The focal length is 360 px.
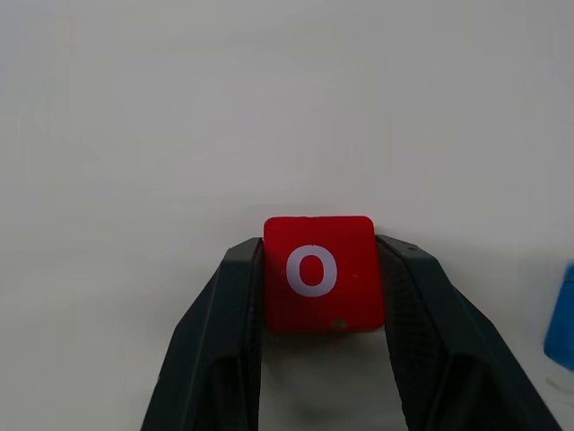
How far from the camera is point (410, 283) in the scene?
7.2cm

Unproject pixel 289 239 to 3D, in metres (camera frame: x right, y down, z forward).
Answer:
(0.002, 0.006, 0.094)

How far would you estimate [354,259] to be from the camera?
0.092 meters

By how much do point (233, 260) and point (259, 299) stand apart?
11mm

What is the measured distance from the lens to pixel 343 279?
9.0 cm

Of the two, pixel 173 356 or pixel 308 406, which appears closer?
pixel 173 356

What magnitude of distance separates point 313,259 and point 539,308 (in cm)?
7.3

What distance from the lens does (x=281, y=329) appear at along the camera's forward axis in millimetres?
89

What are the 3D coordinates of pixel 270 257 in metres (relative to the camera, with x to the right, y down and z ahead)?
(-0.003, 0.011, 0.093)

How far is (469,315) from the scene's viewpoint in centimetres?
6.3

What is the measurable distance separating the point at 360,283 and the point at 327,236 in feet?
0.048

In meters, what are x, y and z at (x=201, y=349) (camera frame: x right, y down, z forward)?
(-0.014, 0.023, 0.060)

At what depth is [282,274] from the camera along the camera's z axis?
91 millimetres

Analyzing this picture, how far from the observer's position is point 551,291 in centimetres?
10.7

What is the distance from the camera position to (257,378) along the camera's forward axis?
0.074 metres

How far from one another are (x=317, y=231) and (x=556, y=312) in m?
0.077

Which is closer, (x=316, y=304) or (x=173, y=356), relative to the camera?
(x=173, y=356)

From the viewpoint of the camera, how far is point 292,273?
0.090 meters

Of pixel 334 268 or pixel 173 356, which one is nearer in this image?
pixel 173 356

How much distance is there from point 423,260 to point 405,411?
0.107 ft

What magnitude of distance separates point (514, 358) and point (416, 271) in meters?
0.022
